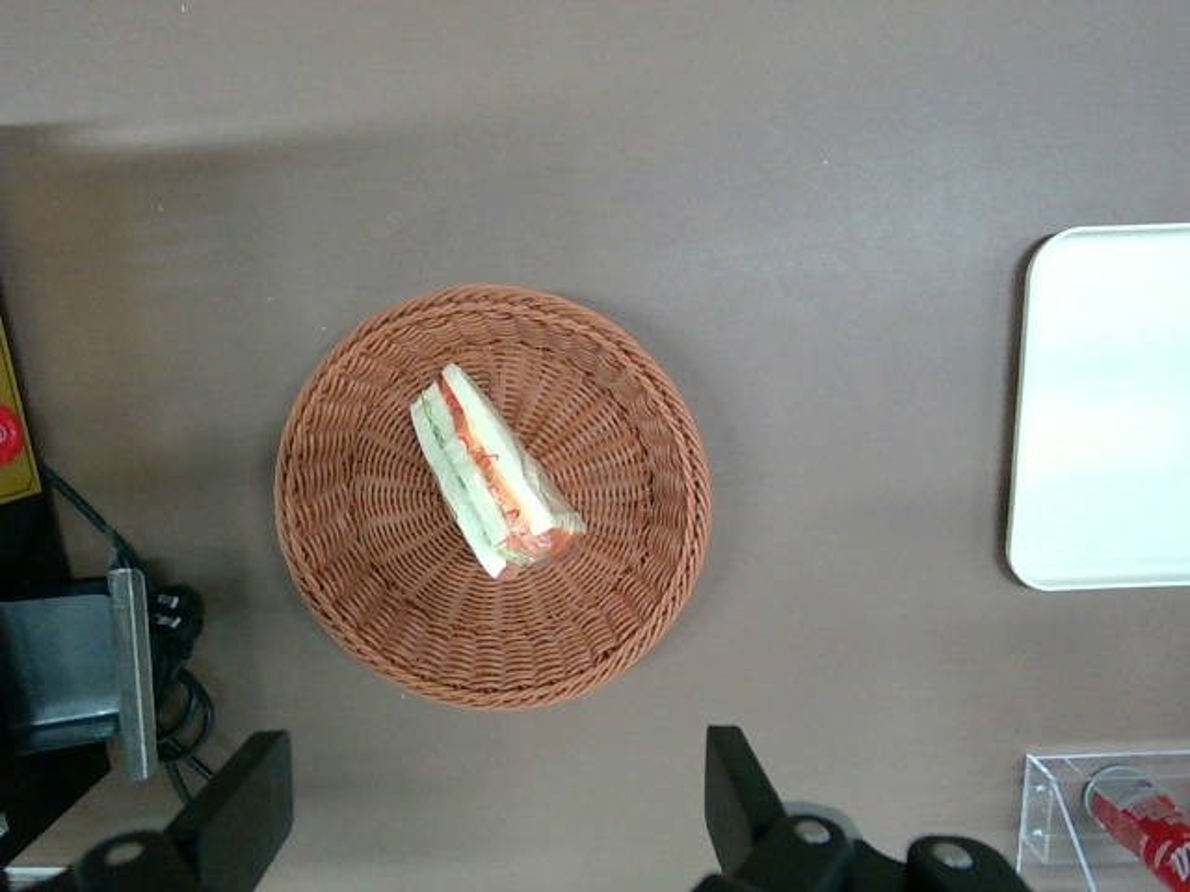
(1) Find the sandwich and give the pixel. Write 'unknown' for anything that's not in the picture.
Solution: (491,472)
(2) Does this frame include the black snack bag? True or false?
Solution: false
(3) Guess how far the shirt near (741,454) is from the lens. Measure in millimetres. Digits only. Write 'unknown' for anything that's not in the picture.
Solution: unknown
